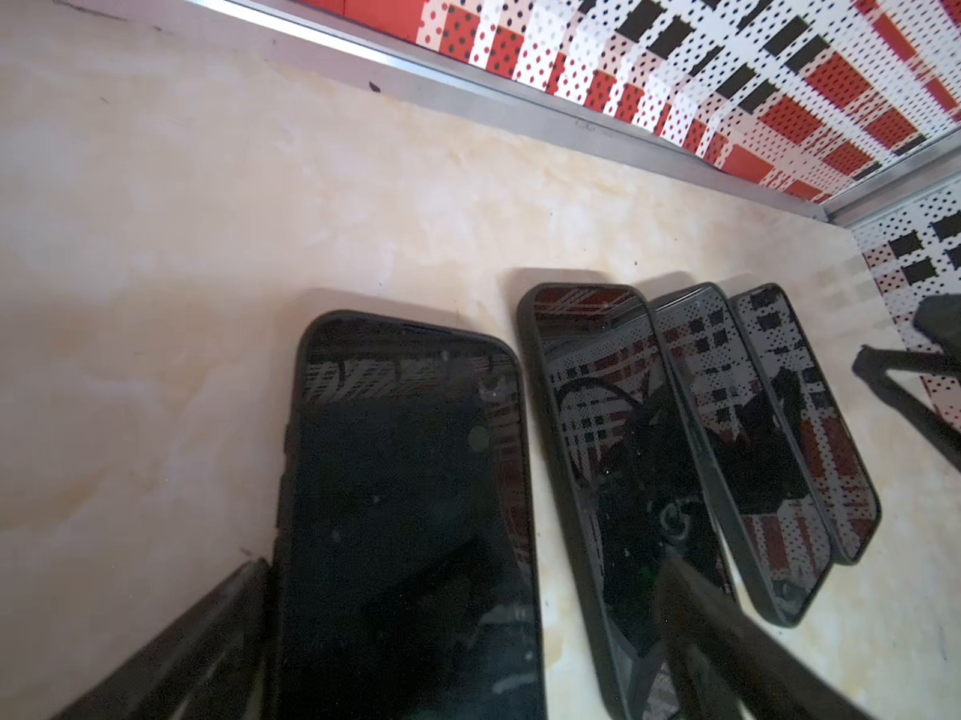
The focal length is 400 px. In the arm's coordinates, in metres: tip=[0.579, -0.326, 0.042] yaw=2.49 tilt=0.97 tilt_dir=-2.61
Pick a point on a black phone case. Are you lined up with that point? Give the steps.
Black phone case: at (764, 296)
Going straight down, the gripper lands at: (428, 582)
Offset right in the image ~ 0.222 m
Offset up in the image ~ 0.139 m
Image right, in the arm's axes = (cos(yaw), sin(yaw)) = (cos(2.49), sin(2.49)) = (-0.795, 0.606)
Image up, in the arm's axes = (-sin(yaw), cos(yaw)) = (-0.606, -0.795)
Move = offset right * image right + offset up * image up = 0.222 * (-0.795, 0.606) + 0.139 * (-0.606, -0.795) = (-0.261, 0.024) m
New position = tip + move = (0.579, -0.326) + (-0.261, 0.024) = (0.318, -0.302) m
Length of the move = sqrt((-0.261)**2 + 0.024**2) = 0.262 m
Lined up (within 0.02 m)? 0.262 >= 0.02, so no
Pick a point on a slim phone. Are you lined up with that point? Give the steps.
Slim phone: at (773, 523)
Going straight down, the gripper lands at: (428, 582)
Offset right in the image ~ 0.183 m
Offset up in the image ~ 0.015 m
Image right, in the arm's axes = (cos(yaw), sin(yaw)) = (cos(2.49), sin(2.49)) = (-0.795, 0.606)
Image up, in the arm's axes = (-sin(yaw), cos(yaw)) = (-0.606, -0.795)
Move = offset right * image right + offset up * image up = 0.183 * (-0.795, 0.606) + 0.015 * (-0.606, -0.795) = (-0.155, 0.099) m
New position = tip + move = (0.579, -0.326) + (-0.155, 0.099) = (0.424, -0.227) m
Length of the move = sqrt((-0.155)**2 + 0.099**2) = 0.184 m
Lined up (within 0.02 m)? 0.184 >= 0.02, so no
